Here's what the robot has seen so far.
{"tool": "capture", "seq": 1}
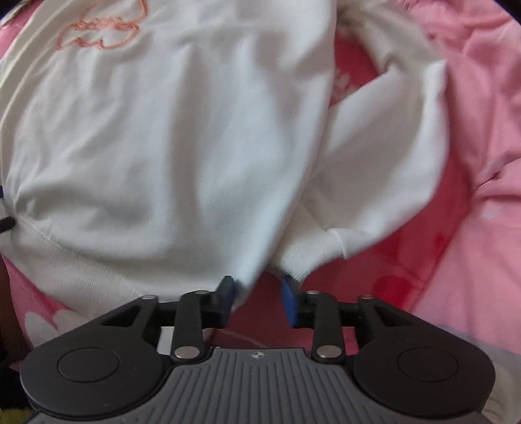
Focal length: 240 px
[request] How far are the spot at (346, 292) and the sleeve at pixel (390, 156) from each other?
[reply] roughly 0.100 meters
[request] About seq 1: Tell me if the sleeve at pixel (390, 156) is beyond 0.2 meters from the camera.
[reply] no
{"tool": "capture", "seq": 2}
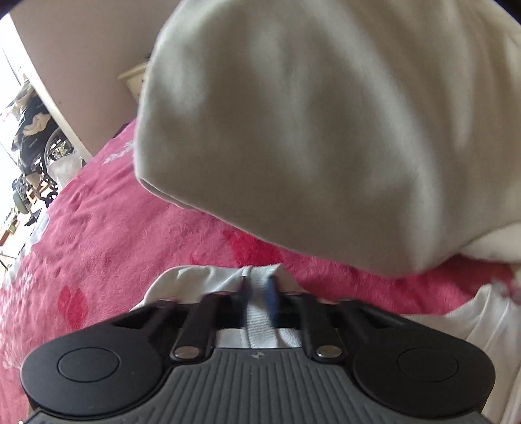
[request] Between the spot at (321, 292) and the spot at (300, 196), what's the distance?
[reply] roughly 0.055 meters
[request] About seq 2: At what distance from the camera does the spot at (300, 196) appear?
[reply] roughly 0.118 meters
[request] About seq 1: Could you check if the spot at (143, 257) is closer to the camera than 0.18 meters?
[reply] yes
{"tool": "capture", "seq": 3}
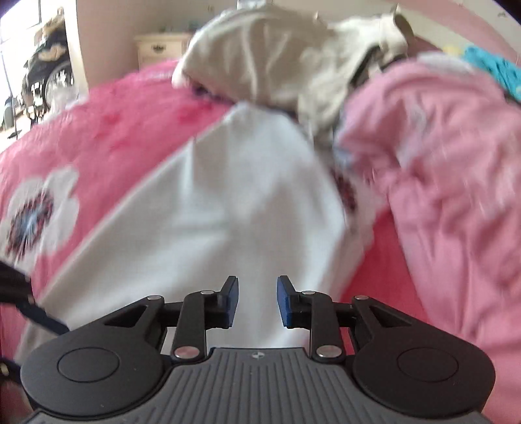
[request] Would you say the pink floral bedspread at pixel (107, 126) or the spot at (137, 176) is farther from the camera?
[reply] the pink floral bedspread at pixel (107, 126)
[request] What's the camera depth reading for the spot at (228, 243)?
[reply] roughly 0.261 meters
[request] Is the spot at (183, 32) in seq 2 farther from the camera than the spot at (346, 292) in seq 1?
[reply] no
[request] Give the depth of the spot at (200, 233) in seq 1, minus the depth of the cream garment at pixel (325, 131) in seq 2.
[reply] 0.025 meters
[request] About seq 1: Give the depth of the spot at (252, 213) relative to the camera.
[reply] roughly 0.120 meters
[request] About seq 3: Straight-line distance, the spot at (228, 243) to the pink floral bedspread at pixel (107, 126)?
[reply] roughly 0.432 meters
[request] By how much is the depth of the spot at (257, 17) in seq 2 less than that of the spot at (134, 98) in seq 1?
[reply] 0.042 meters
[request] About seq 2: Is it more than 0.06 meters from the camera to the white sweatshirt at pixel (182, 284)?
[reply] yes
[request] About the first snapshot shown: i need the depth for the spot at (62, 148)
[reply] roughly 0.119 meters
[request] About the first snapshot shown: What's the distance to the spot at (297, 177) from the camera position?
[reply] roughly 0.116 meters
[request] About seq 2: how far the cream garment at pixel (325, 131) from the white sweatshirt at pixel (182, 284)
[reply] roughly 0.109 meters
